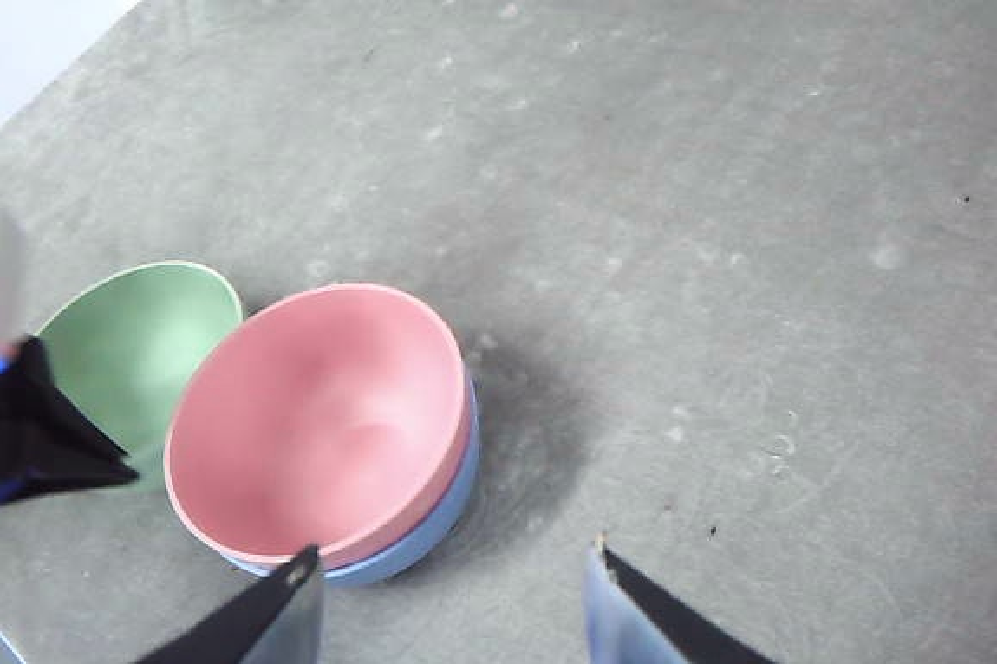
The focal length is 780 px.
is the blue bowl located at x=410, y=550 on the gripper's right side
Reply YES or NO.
NO.

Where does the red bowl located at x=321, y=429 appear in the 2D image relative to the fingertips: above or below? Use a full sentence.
The red bowl located at x=321, y=429 appears above the fingertips in the 2D image.

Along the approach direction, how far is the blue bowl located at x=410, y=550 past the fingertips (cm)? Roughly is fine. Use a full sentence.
To be level with the blue bowl located at x=410, y=550, the gripper must still advance 20 cm.

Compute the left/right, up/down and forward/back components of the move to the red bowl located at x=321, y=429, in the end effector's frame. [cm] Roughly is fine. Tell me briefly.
It's 7 cm left, 9 cm down and 29 cm forward.

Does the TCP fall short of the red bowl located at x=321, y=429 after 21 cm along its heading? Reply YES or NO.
YES.

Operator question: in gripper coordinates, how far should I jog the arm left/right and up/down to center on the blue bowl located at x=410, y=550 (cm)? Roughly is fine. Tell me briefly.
It's 2 cm left and 12 cm down.

